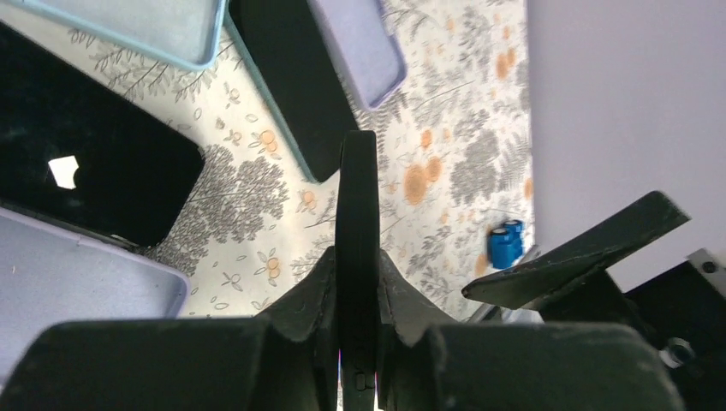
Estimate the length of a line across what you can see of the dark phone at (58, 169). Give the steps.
Actual size ~ 7.1 cm
Edge pixels: (31, 214), (107, 90)
Apparent size = sqrt((107 - 31)**2 + (214 - 90)**2) = 145 px
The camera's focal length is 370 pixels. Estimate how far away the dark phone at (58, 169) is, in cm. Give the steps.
Depth = focal length * actual size / apparent size = 370 * 7.1 / 145 = 18.1 cm
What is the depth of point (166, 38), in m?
0.213
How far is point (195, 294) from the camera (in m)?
0.242
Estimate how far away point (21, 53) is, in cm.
16.6
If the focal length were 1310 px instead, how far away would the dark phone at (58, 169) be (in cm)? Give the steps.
Depth = focal length * actual size / apparent size = 1310 * 7.1 / 145 = 64.1 cm
